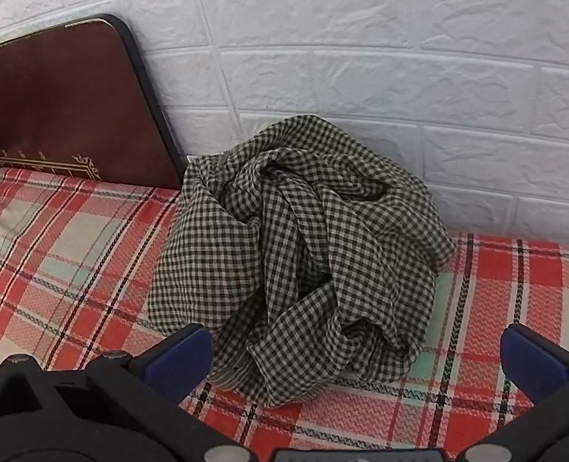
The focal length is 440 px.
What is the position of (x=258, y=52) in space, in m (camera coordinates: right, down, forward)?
(-0.027, -0.164, 0.390)

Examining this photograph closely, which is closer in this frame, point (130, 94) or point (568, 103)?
point (568, 103)

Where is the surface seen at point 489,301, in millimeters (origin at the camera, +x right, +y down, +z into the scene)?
(169, 59, 339)

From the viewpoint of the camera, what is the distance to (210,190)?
34.3 cm

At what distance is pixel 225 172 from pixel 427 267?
0.178m

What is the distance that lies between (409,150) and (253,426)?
0.915 feet

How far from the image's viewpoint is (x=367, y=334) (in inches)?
12.65

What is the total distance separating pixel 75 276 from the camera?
51.0 centimetres

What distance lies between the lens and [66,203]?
61.1 cm

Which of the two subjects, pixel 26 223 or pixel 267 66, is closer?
pixel 267 66

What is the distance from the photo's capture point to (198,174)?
38.7 centimetres

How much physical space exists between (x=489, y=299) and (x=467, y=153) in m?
0.131

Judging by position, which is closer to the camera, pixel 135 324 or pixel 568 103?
pixel 568 103

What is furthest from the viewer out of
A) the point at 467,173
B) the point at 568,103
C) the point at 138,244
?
the point at 138,244

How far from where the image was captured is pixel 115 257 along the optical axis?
1.676ft

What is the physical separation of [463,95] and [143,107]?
35.4 cm

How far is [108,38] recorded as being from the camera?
1.423ft

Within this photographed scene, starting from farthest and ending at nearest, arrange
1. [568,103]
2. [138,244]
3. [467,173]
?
[138,244] → [467,173] → [568,103]

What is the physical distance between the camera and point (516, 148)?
33.9 cm

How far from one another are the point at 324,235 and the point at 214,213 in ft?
0.271

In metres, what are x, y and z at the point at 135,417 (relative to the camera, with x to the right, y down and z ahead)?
(-0.027, 0.032, 0.071)

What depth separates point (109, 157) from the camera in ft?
1.907

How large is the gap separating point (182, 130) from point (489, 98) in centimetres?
34.9
